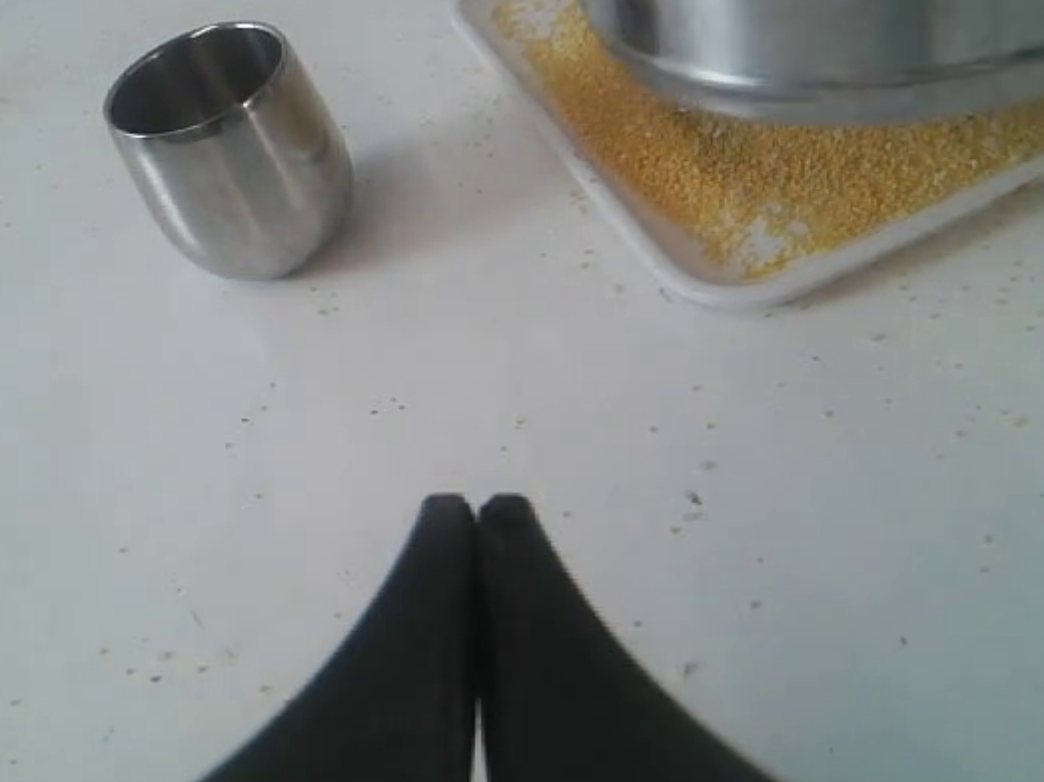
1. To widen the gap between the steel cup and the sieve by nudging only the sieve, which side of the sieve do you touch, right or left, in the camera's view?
left
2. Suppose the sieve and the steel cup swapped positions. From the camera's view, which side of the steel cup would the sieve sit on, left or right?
left
